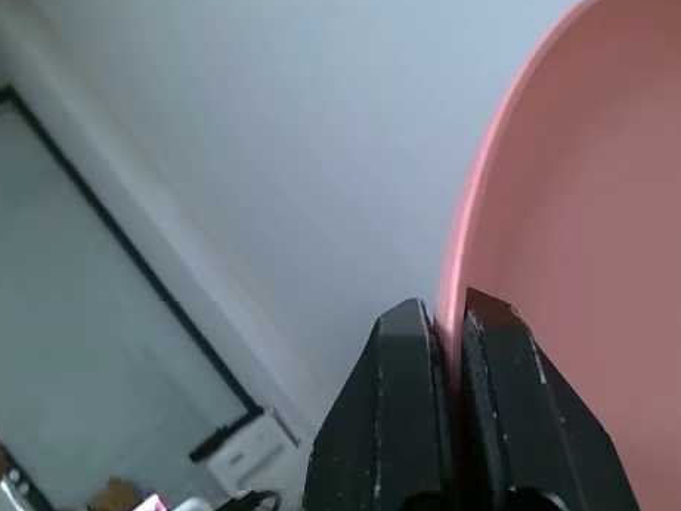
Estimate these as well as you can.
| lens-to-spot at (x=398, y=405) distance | 0.067 meters |
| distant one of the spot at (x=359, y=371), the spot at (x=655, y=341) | the spot at (x=655, y=341) |
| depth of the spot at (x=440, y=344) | 0.081 meters |
